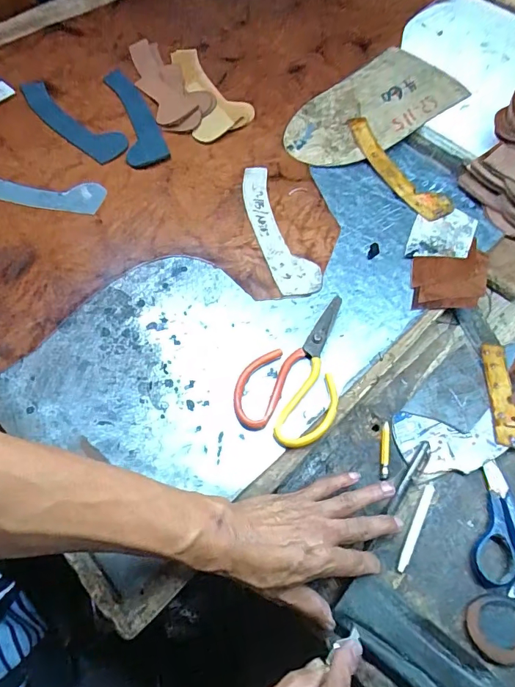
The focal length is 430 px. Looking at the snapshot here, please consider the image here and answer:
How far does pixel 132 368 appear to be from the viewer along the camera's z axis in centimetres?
45.9

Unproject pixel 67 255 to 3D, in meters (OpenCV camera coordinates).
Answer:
(-0.229, -0.107, 0.524)

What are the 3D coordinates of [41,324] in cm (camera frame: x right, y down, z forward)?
(-23.9, -2.1, 48.0)

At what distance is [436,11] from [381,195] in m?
0.41

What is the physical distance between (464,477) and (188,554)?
0.29m

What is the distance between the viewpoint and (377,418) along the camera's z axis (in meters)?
0.47

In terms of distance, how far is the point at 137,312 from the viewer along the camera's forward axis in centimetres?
49.3

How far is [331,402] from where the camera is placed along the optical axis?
44.3 cm

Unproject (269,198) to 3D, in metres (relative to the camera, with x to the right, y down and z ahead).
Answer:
(0.016, -0.192, 0.576)

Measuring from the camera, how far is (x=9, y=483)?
0.24m

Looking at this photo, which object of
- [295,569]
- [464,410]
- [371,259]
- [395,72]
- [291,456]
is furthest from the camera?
[395,72]

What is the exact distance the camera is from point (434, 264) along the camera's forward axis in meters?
0.53

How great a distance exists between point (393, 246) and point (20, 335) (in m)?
0.45

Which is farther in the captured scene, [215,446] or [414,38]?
[414,38]

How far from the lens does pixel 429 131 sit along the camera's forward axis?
0.62 m

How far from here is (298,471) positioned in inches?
17.27

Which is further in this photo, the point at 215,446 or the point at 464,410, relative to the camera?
the point at 464,410

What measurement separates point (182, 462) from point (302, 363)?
0.524 ft

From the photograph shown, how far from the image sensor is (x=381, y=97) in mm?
649

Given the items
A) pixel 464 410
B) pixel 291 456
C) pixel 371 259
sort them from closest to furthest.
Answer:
pixel 291 456
pixel 464 410
pixel 371 259

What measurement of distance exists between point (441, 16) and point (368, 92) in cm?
22.9

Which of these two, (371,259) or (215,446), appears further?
(371,259)

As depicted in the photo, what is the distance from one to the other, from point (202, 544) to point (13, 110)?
66.4 cm
